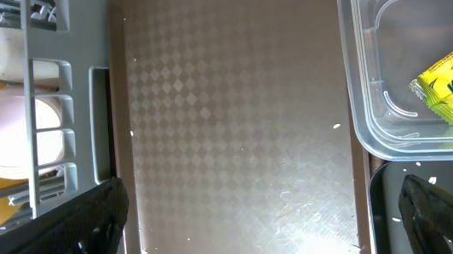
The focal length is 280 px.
To line the gripper up with the brown tray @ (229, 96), it needs to move 3.2 cm left.
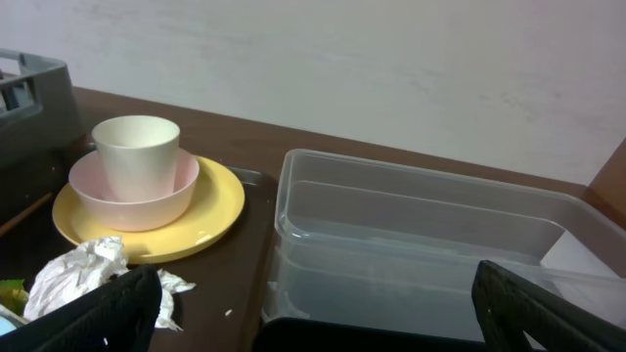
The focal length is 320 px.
To line the gripper up with the brown tray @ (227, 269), it needs to move 7.9 cm left.
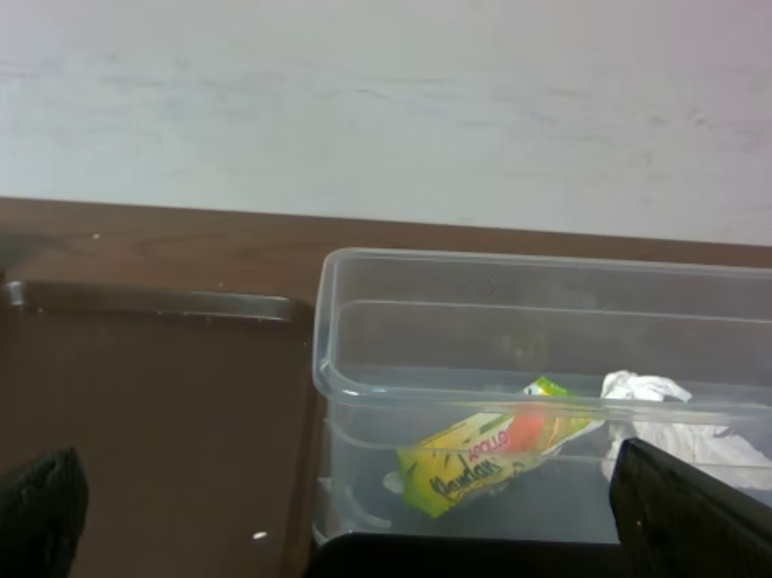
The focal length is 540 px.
To line the gripper up with the brown tray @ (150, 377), it needs to move 13.0 cm left.
